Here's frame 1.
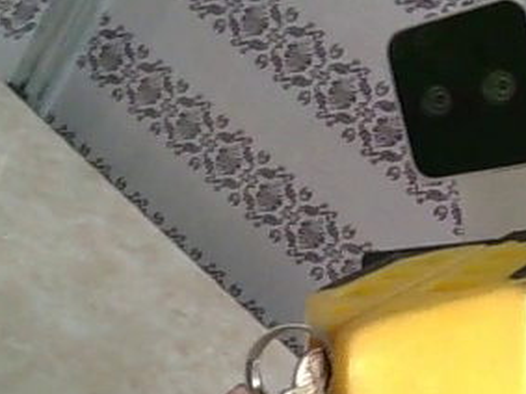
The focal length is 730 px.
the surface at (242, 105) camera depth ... 77.7 centimeters
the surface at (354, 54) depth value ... 71.5 centimeters
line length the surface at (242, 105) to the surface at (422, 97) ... 59.3 centimeters
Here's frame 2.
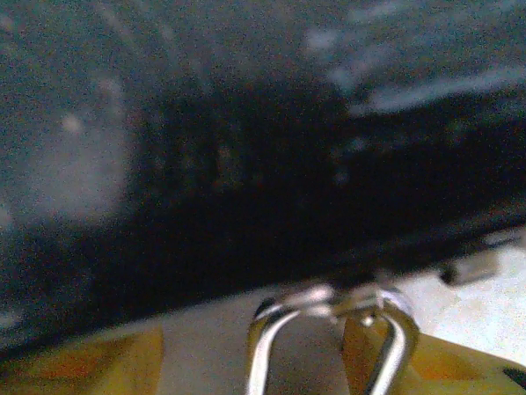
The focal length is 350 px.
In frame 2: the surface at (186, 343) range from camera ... 9.3 centimeters
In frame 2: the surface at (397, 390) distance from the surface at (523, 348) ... 6.1 centimeters
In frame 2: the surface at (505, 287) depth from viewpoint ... 10.0 centimeters
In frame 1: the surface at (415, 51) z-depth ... 18.9 centimeters
